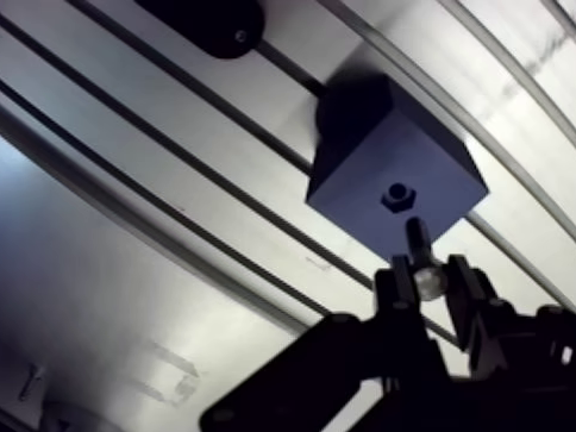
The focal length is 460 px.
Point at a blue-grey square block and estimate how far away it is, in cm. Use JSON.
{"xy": [395, 174], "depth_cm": 24.4}
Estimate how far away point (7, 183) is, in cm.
31.6
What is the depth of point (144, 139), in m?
0.310
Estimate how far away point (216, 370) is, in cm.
43.1
